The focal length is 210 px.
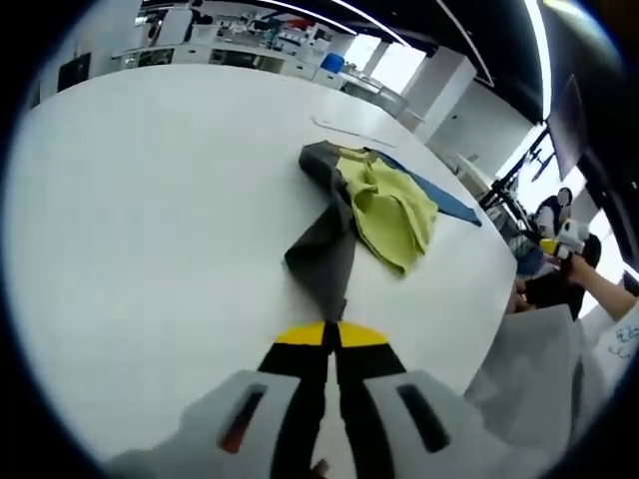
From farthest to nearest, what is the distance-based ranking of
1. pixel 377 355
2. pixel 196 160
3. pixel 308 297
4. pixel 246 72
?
1. pixel 246 72
2. pixel 196 160
3. pixel 308 297
4. pixel 377 355

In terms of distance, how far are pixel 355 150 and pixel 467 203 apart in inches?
20.30

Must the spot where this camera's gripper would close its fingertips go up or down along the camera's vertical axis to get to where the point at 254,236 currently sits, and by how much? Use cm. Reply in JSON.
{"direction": "up", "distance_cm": 4.9}

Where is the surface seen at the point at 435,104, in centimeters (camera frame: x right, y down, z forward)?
(221.6, -267.5, 331.7)

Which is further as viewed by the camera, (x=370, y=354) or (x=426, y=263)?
(x=426, y=263)

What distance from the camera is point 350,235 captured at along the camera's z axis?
0.755ft

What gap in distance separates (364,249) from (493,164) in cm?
521.0

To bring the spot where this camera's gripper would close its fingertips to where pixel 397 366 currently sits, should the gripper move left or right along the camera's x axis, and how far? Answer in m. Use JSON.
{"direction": "right", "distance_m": 0.031}

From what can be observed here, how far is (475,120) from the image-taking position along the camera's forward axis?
11.803ft

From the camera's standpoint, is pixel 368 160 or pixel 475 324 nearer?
pixel 475 324

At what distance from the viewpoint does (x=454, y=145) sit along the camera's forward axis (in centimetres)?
420.6

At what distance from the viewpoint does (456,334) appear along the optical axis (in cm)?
22.9

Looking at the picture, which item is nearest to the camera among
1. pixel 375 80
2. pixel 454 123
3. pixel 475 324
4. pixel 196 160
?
pixel 196 160

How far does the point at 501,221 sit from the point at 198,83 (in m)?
2.587

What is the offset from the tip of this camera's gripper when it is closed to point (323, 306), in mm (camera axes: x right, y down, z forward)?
(-1, 14, 54)

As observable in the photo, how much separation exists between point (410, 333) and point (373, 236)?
12.8 cm

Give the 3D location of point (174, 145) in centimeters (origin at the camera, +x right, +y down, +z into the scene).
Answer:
(-22.2, -12.8, 22.3)

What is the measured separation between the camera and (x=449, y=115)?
4.098 meters

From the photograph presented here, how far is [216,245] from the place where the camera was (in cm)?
17.4

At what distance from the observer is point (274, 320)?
157 millimetres

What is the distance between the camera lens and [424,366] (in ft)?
0.592

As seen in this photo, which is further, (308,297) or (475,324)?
(475,324)

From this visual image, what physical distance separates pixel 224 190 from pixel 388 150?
0.498 meters

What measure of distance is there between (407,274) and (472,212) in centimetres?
53.7

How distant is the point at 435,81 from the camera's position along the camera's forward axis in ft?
10.152

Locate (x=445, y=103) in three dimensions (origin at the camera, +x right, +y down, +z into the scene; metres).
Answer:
(2.522, -2.807, 3.350)

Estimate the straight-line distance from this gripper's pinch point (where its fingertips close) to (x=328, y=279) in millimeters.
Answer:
57
